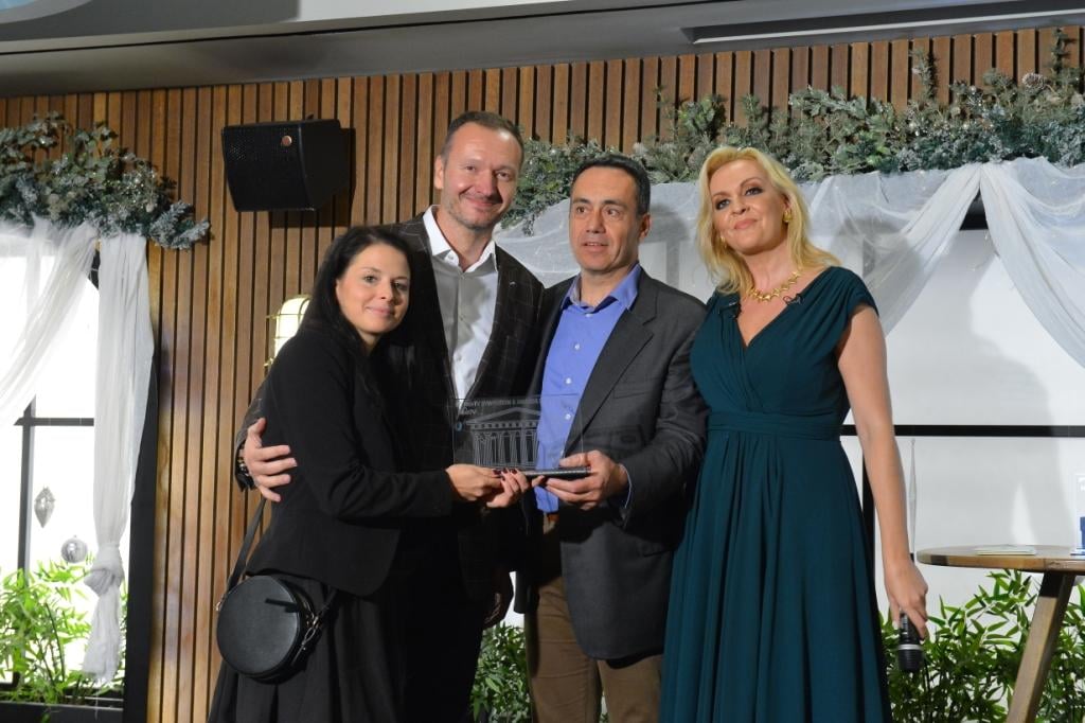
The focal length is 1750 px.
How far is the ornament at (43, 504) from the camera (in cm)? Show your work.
Endpoints: (46, 486), (40, 527)
Physical size ≈ 12.9 cm
Apparent size = √((46 − 40)² + (527 − 486)²) = 41 px
Depth = focal length × physical size / apparent size = 1750 × 12.9 / 41 = 550.6 cm
